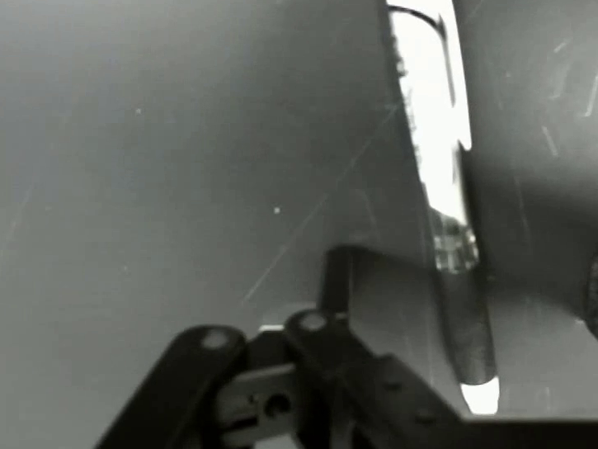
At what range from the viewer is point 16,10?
0.516 feet

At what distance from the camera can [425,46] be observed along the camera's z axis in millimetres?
139

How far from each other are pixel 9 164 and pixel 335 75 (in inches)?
3.65

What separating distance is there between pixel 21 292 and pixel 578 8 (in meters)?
0.172

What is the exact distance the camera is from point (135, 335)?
0.622ft

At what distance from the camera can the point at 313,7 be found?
0.145 meters

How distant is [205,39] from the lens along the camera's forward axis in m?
0.152

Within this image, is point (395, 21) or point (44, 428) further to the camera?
point (44, 428)

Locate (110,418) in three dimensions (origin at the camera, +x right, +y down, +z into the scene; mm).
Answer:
(-60, 62, 204)

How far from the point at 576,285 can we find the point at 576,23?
7.0 centimetres

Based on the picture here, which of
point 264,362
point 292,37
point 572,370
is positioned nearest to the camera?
point 264,362

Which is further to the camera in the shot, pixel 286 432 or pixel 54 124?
pixel 54 124

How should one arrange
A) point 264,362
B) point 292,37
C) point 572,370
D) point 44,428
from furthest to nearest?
point 44,428, point 572,370, point 292,37, point 264,362

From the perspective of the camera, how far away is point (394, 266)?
167mm

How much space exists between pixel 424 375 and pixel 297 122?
8.4 centimetres

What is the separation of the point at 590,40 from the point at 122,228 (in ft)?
0.434

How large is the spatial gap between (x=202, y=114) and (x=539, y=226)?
3.68 inches

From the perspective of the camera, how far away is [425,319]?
0.172 meters

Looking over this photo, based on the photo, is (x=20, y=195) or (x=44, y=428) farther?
(x=44, y=428)

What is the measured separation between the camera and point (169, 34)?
0.502 ft

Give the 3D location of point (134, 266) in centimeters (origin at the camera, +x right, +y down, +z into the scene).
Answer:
(-4.7, 1.2, 18.0)

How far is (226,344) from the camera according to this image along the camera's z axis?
0.380ft

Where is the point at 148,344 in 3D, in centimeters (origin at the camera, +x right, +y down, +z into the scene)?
(-4.5, 3.6, 19.0)
